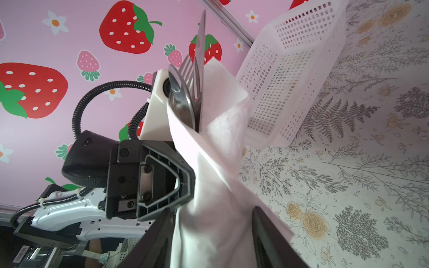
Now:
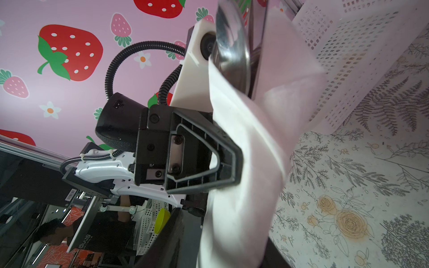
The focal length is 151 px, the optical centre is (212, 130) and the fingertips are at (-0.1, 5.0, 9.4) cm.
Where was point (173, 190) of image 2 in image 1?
[145, 216]
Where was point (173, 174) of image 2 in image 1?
[144, 201]
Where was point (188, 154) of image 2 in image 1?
[156, 180]
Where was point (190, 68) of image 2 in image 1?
[155, 105]
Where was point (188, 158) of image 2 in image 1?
[157, 184]
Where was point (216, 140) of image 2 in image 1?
[176, 165]
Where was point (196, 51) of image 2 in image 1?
[159, 92]
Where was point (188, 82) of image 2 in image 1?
[154, 117]
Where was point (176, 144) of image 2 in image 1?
[146, 173]
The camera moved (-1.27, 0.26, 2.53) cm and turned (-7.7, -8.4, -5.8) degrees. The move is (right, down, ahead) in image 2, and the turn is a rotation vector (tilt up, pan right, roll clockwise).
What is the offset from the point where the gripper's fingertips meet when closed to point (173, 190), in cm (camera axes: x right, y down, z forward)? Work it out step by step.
In image 1: (145, 216)
Lens distortion: small
Corrected for the turn = (145, 216) rotated by (7.7, 8.4, 5.8) degrees = (167, 182)
Shift in y = 182 - 190 = -8 px, too small to triangulate
Depth ≈ 11.0 cm
Right of the camera ≈ -2.9 cm
Down from the camera ≈ 4.1 cm
From the fingertips = (right, down, depth) - fingertips = (-2.9, 4.1, 11.0) - (-0.1, 5.0, 9.4) = (-2.8, -0.9, 1.6) cm
If I closed now, would that point be between the fingertips? no
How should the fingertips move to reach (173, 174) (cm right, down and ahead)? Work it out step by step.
In image 1: (144, 201)
Lens distortion: small
Corrected for the turn = (144, 201) rotated by (7.7, 8.4, 5.8) degrees = (167, 169)
Shift in x = 167 - 173 = -6 px, too small to triangulate
Depth ≈ 11.5 cm
Right of the camera ≈ -3.0 cm
Down from the camera ≈ 3.2 cm
From the fingertips = (right, down, depth) - fingertips = (-3.0, 3.2, 11.5) - (-0.1, 5.0, 9.4) = (-2.9, -1.8, 2.1) cm
If I closed now, would that point be between the fingertips? no
